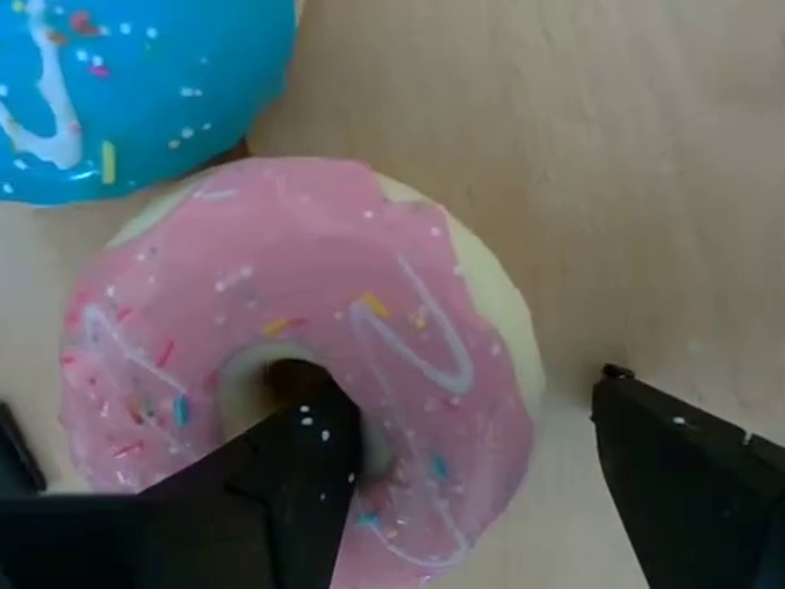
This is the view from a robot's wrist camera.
Question: What two moves in the plane at right angles to the fingers would put the TCP in line with the blue sprinkled donut near (80, 82)?
Answer: 5.5 centimetres left, 5.8 centimetres up

Question: What two moves in the plane at right angles to the fingers would put the TCP in line with the pink donut near (390, 328)?
Answer: 1.6 centimetres left, 2.3 centimetres up

